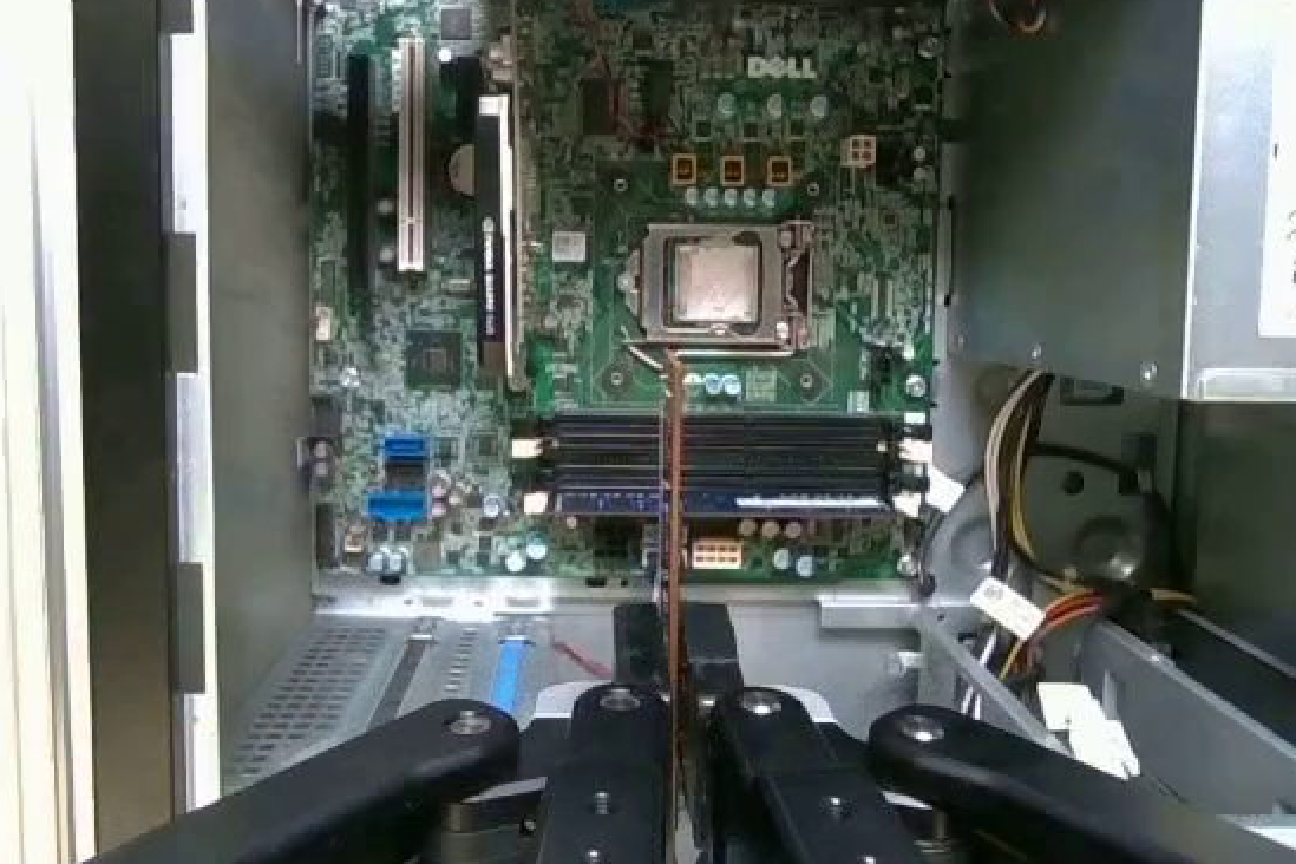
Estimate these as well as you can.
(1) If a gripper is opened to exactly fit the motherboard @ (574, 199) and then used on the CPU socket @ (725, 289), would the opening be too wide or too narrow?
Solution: Too wide.
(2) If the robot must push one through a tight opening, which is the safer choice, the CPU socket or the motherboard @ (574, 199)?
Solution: The CPU socket.
